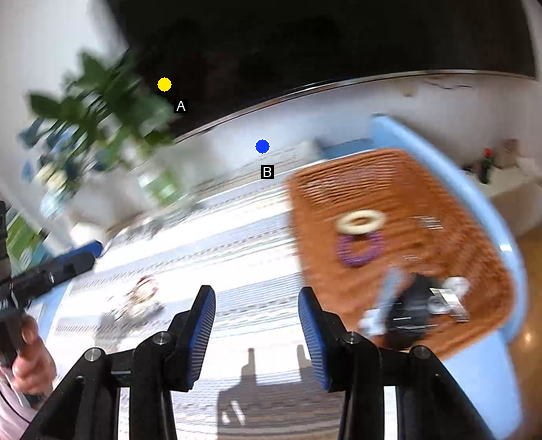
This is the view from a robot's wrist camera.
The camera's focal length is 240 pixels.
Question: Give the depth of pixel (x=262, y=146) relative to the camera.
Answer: That's 20.3 inches.

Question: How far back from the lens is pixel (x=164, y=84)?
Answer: Estimated at 12.5 inches.

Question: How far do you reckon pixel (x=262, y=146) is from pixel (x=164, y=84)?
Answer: Best guess: 10.0 inches.

